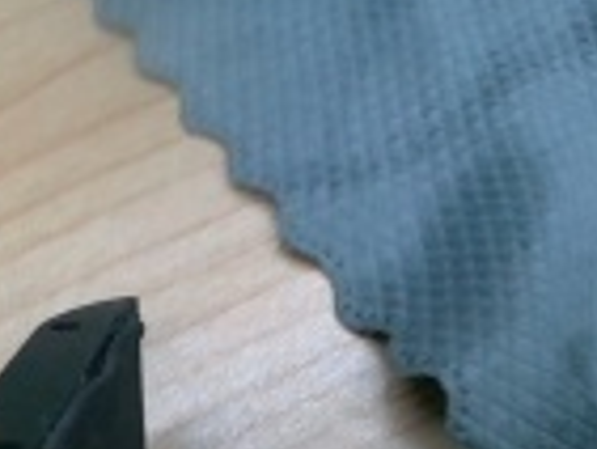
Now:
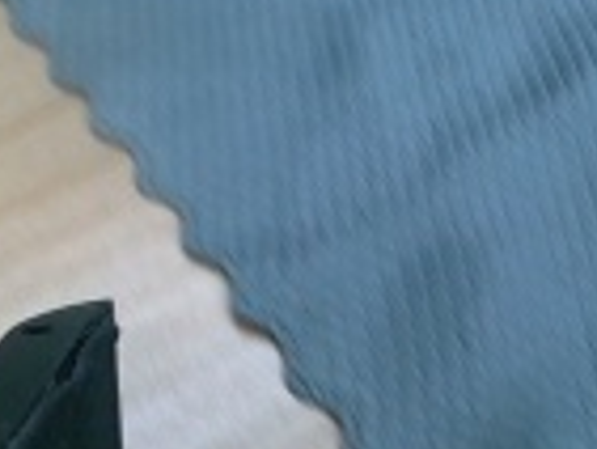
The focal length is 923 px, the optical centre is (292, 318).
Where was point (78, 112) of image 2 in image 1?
[125, 52]
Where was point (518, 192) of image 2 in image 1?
[579, 120]
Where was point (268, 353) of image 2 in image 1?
[317, 281]
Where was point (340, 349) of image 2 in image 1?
[392, 274]
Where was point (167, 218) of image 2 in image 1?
[214, 151]
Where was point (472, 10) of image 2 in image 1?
out of view
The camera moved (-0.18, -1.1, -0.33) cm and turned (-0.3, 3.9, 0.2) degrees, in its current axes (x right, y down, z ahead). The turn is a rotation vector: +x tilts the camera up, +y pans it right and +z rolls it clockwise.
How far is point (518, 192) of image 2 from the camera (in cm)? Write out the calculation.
Match in image 1: (579, 120)
Lens distortion: small
With the camera's turn undone = (579, 120) rotated by (0.3, -3.9, -0.2) degrees = (511, 118)
Disparity in y = 118 - 192 = -74 px
Pixels from centre = 118 - 318 = -200 px
Depth = (focal length * move down - pixels from centre * move ahead) / disparity = (923 * (-1.1) - (-200) * (-0.33)) / (-74) = (-1015.3 - 66) / (-74) = -1081.3 / (-74) = 14.6 cm
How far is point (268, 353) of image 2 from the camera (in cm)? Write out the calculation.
Match in image 1: (317, 281)
Lens distortion: small
With the camera's turn undone = (317, 281) rotated by (0.3, -3.9, -0.2) degrees = (254, 276)
Disparity in y = 276 - 353 = -77 px
Pixels from centre = 276 - 318 = -42 px
Depth = (focal length * move down - pixels from centre * move ahead) / disparity = (923 * (-1.1) - (-42) * (-0.33)) / (-77) = (-1015.3 - 13.86) / (-77) = -1029.16 / (-77) = 13.4 cm
